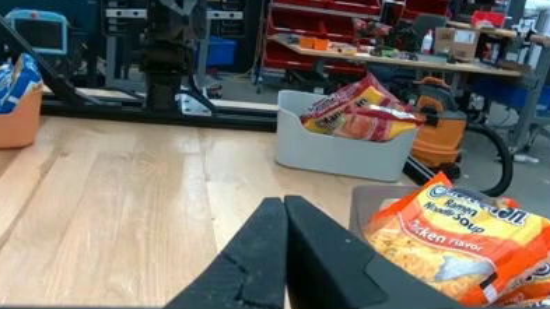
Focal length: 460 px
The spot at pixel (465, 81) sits 376.2 cm from the camera.
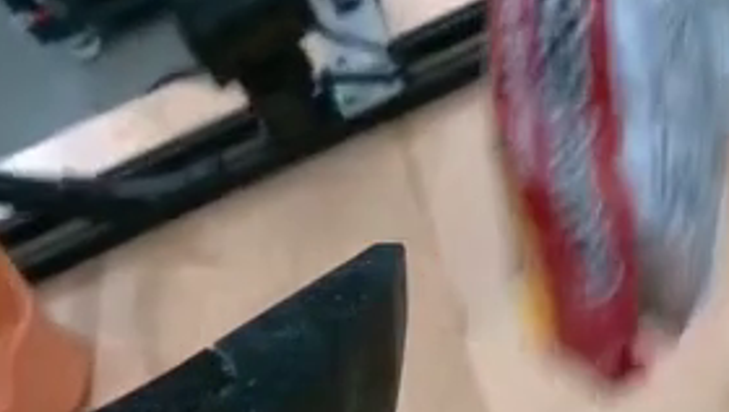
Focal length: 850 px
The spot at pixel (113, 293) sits 64.1 cm from the camera.
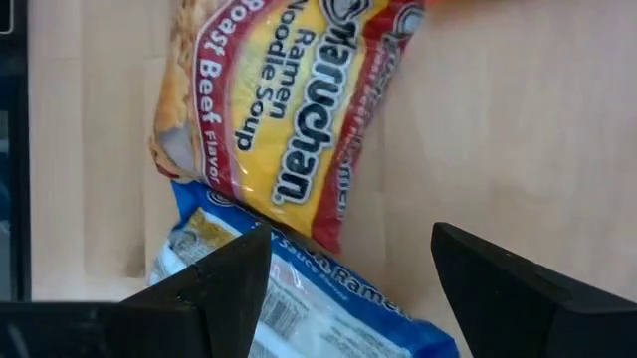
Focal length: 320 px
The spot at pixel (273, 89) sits 13.2 cm from the camera.
